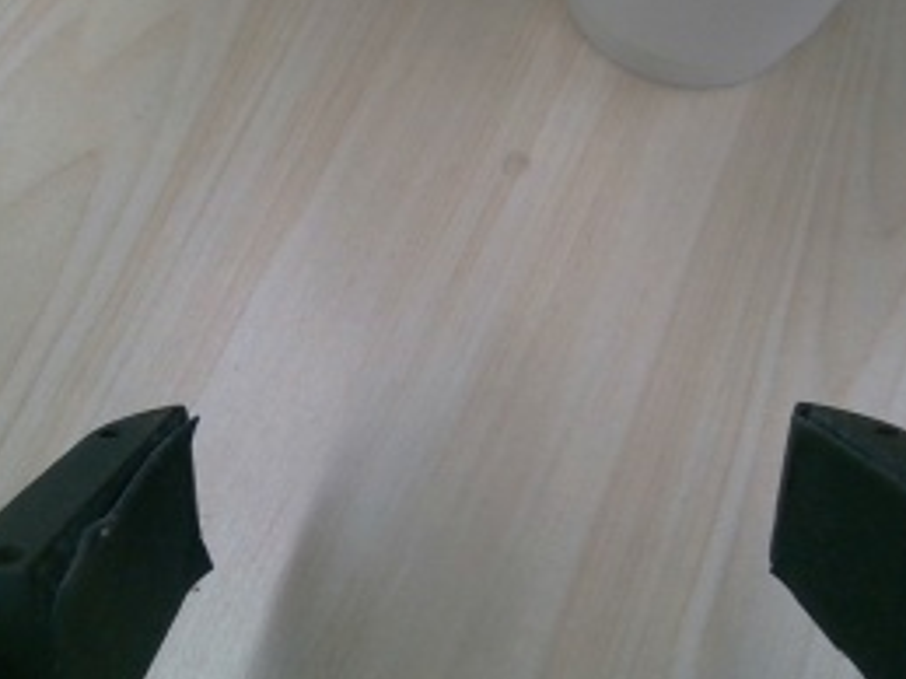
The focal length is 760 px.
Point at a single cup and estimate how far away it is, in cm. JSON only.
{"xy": [708, 22], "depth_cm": 17.1}
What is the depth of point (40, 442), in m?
0.152
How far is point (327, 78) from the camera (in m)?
0.174
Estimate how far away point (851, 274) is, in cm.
16.3
